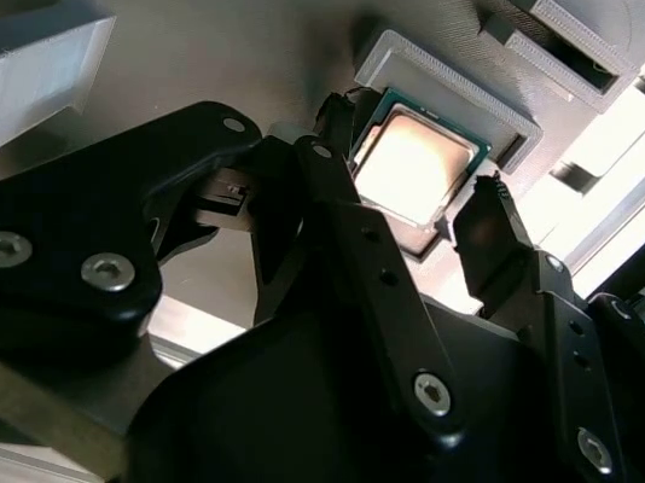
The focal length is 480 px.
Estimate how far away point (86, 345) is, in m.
0.061
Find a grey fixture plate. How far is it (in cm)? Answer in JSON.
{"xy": [395, 63], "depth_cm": 13.4}
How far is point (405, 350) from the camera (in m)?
0.068
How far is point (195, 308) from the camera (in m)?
0.194
